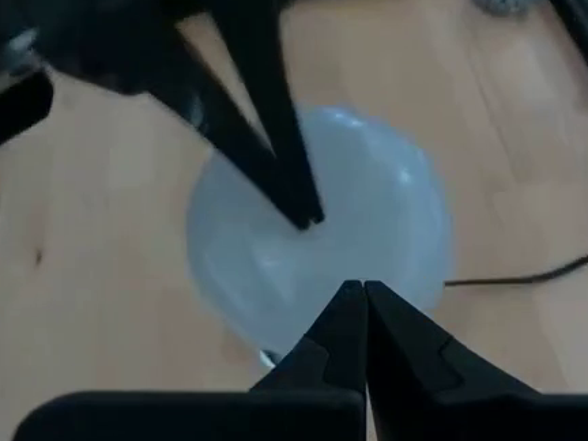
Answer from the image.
- Which one is farther, camera-wise: the surface at <402, 95> or the surface at <576, 230>?
- the surface at <402, 95>
- Depth reading at the surface at <7, 215>?
- 36.8 cm
- Determine whether the surface at <149, 150> is positioned farther from the camera than the surface at <332, 404>. Yes or no?
- yes
